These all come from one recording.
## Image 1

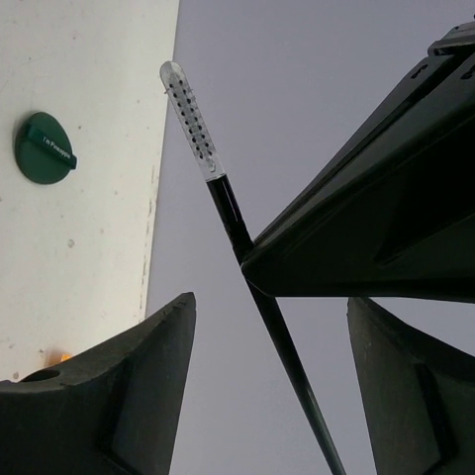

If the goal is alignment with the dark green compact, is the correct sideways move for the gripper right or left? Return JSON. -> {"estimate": "left"}
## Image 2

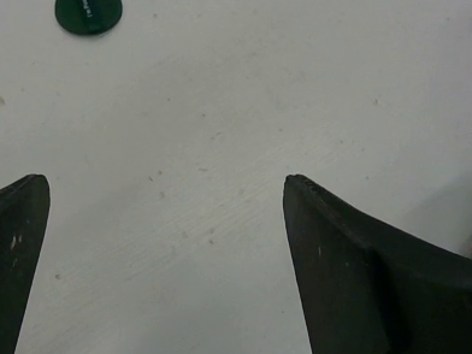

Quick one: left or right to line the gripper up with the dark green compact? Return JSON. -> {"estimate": "left"}
